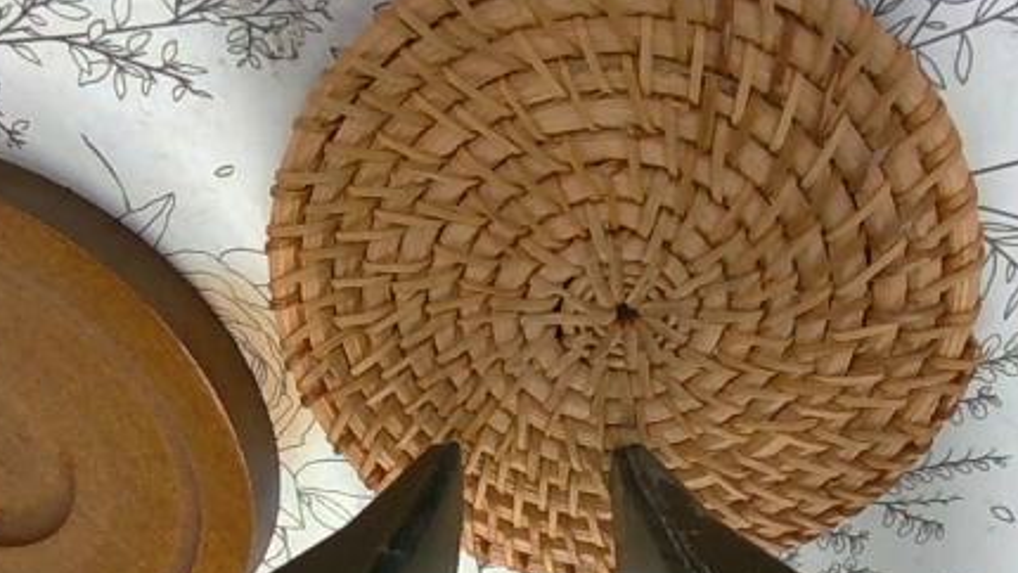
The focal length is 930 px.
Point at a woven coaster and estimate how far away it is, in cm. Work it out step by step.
Pixel: (623, 185)
Endpoints: (280, 317), (968, 182)
Apparent size = √((968 − 280)² + (317 − 182)²) = 701 px
Physical size ≈ 10.0 cm
Depth = focal length × physical size / apparent size = 930 × 10.0 / 701 = 13.3 cm
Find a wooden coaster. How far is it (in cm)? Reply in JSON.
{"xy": [24, 422], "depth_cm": 16.0}
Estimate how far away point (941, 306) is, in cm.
13.2
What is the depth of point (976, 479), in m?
0.153
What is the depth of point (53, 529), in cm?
17.0
